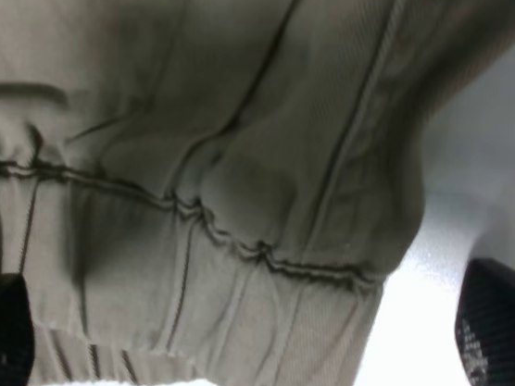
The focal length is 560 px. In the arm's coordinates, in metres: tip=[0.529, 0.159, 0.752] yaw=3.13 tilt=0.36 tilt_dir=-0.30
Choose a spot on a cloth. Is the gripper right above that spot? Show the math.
Cloth: at (169, 133)
Where the gripper would land: (238, 309)
Error right in the picture ≈ -0.016 m
Error up in the picture ≈ 0.038 m
Picture right, in the arm's axes = (cos(yaw), sin(yaw)) = (cos(3.13), sin(3.13)) = (-1.000, 0.012)
Picture up, in the arm's axes = (-sin(yaw), cos(yaw)) = (-0.012, -1.000)
Move = error right × picture right + error up × picture up = -0.016 × (-1.000, 0.012) + 0.038 × (-0.012, -1.000) = (0.016, -0.038) m
New position = tip + move = (0.529, 0.159) + (0.016, -0.038) = (0.545, 0.121) m
Length of the move = √(0.016² + (-0.038)²) = 0.041 m
Lined up (within 0.02 m)? 0.041 ≥ 0.02, so no
